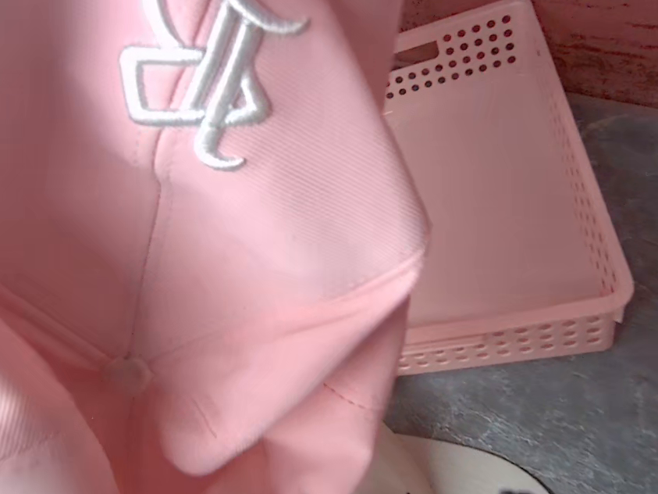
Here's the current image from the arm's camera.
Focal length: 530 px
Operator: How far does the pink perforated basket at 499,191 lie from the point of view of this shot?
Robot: 0.495 metres
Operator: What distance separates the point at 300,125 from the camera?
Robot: 0.131 metres
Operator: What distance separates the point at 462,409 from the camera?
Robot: 0.403 metres
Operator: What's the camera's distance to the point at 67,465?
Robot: 0.129 metres
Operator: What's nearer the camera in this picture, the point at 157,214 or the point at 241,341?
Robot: the point at 157,214
